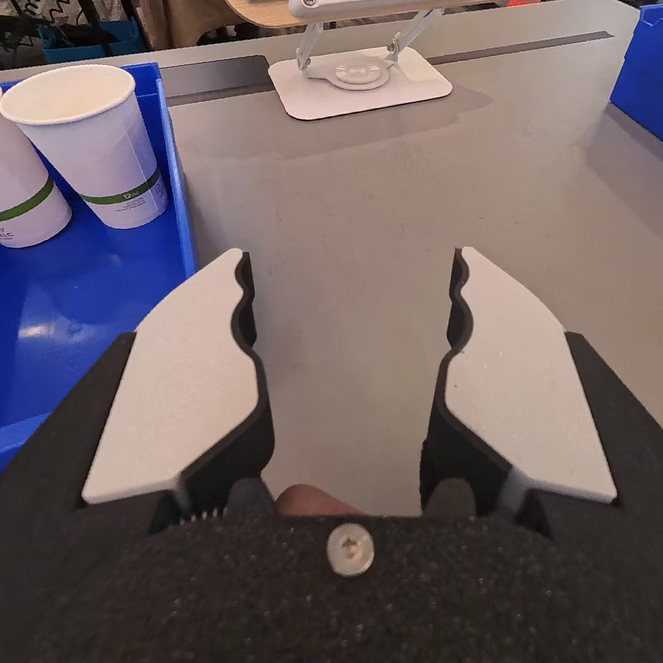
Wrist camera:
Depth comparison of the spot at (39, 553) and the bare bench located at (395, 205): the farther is the bare bench located at (395, 205).
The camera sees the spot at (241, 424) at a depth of 3 in.
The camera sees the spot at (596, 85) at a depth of 18 in.
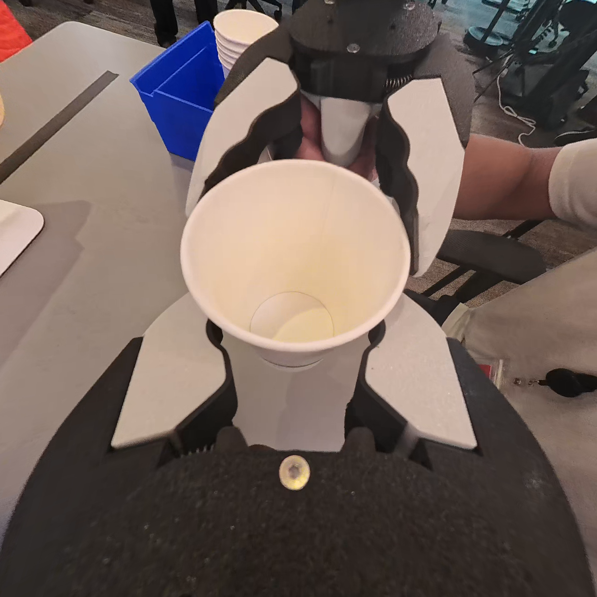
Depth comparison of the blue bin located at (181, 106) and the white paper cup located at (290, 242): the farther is the blue bin.
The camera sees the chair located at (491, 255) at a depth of 19 in.
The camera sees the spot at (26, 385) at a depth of 10 in.
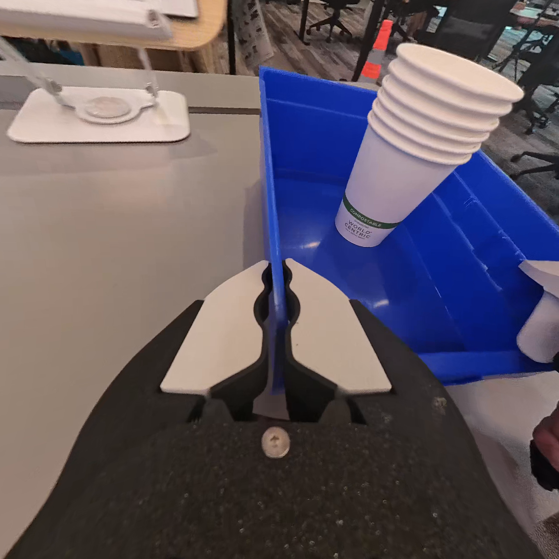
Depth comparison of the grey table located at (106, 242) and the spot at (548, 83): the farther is the spot at (548, 83).
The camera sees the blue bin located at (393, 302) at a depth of 9 in.
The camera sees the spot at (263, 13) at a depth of 153 in.
